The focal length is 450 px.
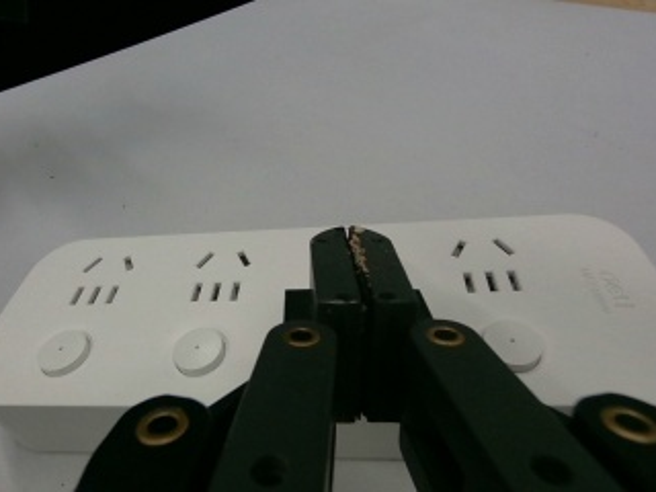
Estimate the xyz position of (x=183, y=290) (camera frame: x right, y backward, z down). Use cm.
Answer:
(-4.6, -13.9, 1.4)

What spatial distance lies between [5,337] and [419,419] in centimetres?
12.8

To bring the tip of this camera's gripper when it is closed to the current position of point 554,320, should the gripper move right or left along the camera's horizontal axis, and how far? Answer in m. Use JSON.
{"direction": "right", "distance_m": 0.055}

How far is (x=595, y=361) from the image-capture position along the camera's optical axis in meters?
0.11

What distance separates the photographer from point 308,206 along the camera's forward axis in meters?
0.21

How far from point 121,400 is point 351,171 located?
156 millimetres

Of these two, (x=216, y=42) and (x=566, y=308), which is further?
(x=216, y=42)

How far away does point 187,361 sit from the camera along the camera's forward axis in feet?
0.38

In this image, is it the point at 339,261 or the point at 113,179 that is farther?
the point at 113,179

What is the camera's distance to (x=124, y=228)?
21.4 cm

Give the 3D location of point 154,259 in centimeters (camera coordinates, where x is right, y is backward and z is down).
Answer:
(-6.0, -15.0, 0.5)

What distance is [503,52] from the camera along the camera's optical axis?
31.9 centimetres

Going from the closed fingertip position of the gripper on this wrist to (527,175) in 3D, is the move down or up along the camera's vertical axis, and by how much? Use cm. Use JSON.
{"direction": "up", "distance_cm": 4.0}

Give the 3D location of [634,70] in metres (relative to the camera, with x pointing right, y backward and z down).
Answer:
(0.187, -0.278, -0.107)

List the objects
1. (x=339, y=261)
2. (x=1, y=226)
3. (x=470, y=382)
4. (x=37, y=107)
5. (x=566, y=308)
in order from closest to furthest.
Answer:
(x=470, y=382)
(x=339, y=261)
(x=566, y=308)
(x=1, y=226)
(x=37, y=107)

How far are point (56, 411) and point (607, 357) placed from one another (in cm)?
14.1

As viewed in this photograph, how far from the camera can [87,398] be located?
0.11 meters

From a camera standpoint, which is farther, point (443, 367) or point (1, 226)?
point (1, 226)

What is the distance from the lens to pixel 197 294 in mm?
139

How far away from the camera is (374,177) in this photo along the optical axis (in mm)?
224

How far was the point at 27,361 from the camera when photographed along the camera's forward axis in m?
0.12

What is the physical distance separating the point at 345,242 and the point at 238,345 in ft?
0.15

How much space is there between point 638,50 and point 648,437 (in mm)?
330

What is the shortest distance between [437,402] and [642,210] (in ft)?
0.57

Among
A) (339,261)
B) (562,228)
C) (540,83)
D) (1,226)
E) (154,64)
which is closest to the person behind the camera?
(339,261)

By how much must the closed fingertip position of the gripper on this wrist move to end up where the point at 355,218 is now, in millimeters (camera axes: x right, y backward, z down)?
(8, -90, -19)

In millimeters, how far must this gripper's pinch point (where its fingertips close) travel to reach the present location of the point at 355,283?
30
